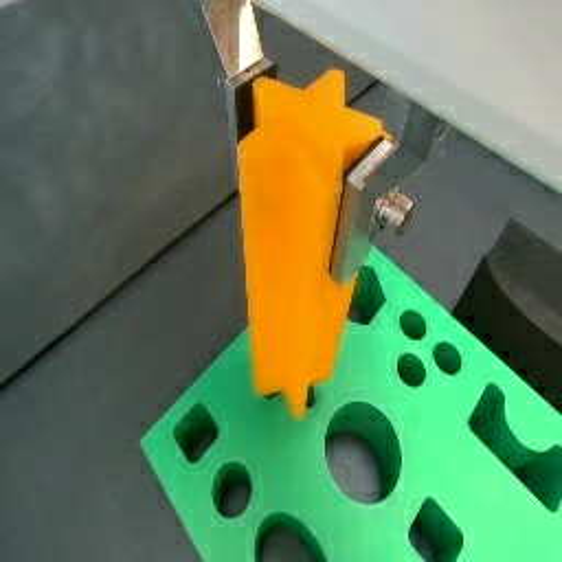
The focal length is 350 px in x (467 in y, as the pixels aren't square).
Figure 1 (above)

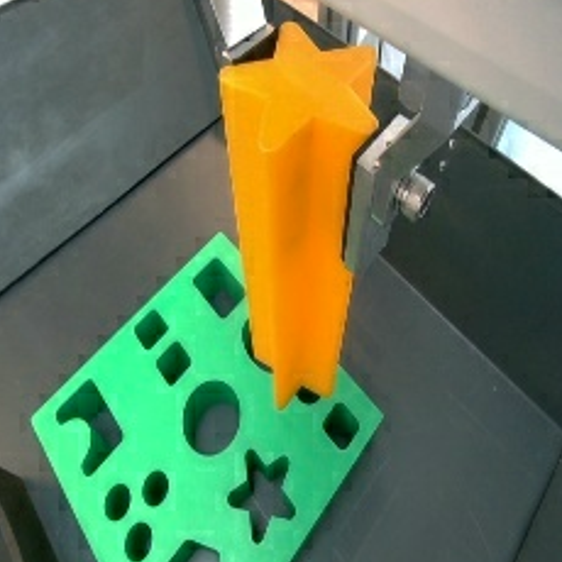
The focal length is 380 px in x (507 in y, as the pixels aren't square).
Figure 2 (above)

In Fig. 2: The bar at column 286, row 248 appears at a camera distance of 14 centimeters.
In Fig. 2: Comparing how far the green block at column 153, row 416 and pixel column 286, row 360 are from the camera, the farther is the green block at column 153, row 416.
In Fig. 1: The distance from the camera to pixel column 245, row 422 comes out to 25 centimeters.
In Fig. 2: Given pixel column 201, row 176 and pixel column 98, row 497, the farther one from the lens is pixel column 201, row 176.
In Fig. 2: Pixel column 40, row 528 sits 35 centimeters from the camera.
